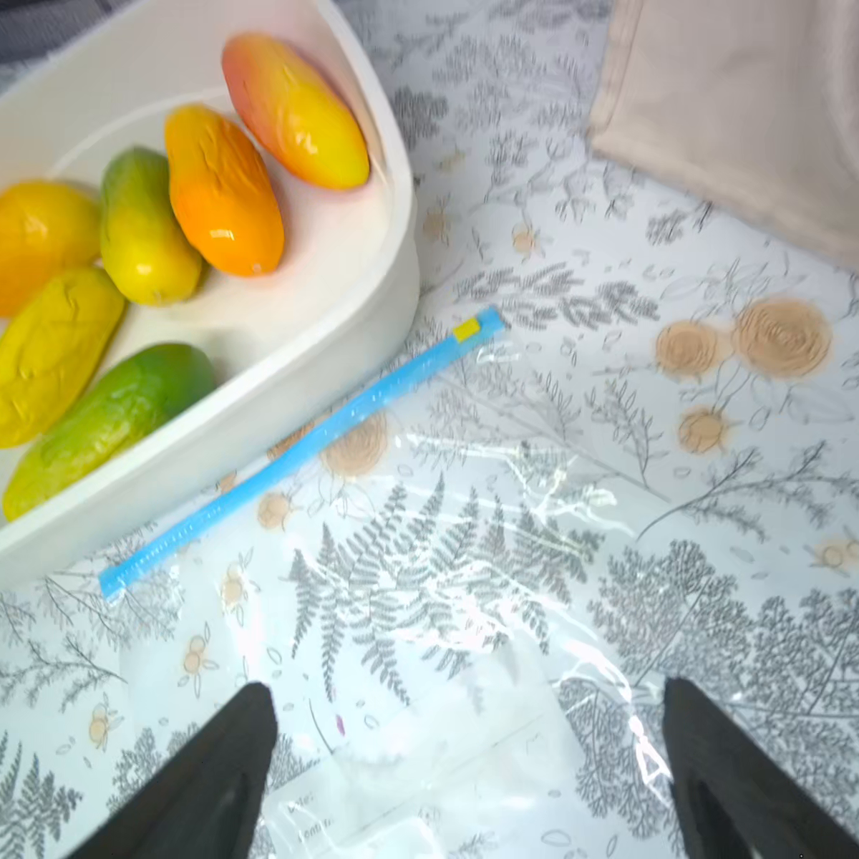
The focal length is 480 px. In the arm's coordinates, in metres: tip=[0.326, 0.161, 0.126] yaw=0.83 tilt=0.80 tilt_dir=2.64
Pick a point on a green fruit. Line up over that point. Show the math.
Green fruit: pixel (161, 380)
Where the gripper would land: (531, 648)
Error right in the picture ~ -0.191 m
Error up in the picture ~ 0.123 m
Picture right, in the arm's axes = (cos(yaw), sin(yaw)) = (cos(0.83), sin(0.83)) = (0.675, 0.738)
Picture up, in the arm's axes = (-sin(yaw), cos(yaw)) = (-0.738, 0.675)
Move = error right * picture right + error up * picture up = -0.191 * (0.675, 0.738) + 0.123 * (-0.738, 0.675) = (-0.220, -0.058) m
Goal = tip + move = (0.326, 0.161) + (-0.220, -0.058) = (0.106, 0.103) m
Length of the move = sqrt((-0.220)**2 + (-0.058)**2) = 0.228 m
Lined up to begin with (within 0.02 m)? 0.228 >= 0.02, so no
